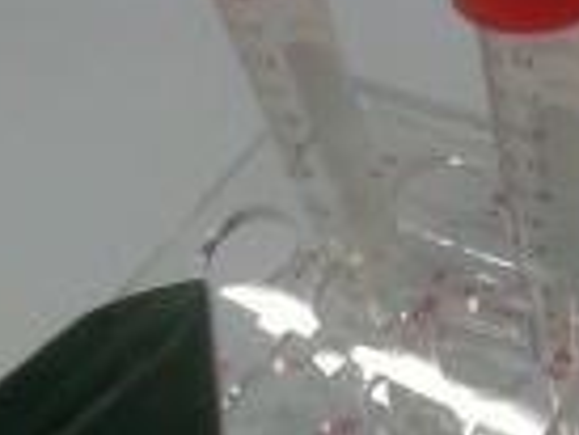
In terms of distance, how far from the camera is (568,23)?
0.356 ft

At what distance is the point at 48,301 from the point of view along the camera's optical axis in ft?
0.893

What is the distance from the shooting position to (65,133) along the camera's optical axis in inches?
12.64

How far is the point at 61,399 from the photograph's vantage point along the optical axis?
0.073m

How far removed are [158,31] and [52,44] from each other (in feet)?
0.127

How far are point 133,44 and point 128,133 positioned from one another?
4.6 centimetres

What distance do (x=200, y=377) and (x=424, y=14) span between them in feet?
0.807

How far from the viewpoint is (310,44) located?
15.1 centimetres

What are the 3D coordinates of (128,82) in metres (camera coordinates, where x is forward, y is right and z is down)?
(0.329, -0.050, -0.044)

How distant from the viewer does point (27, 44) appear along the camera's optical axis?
0.360 meters

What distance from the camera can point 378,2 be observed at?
32.3 cm

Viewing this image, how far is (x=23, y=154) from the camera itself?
319mm

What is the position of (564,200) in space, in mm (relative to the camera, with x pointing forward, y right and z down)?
(134, 41, -3)

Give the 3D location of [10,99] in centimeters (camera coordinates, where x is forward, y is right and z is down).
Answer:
(34.1, -8.9, -3.9)

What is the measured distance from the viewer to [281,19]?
146 millimetres
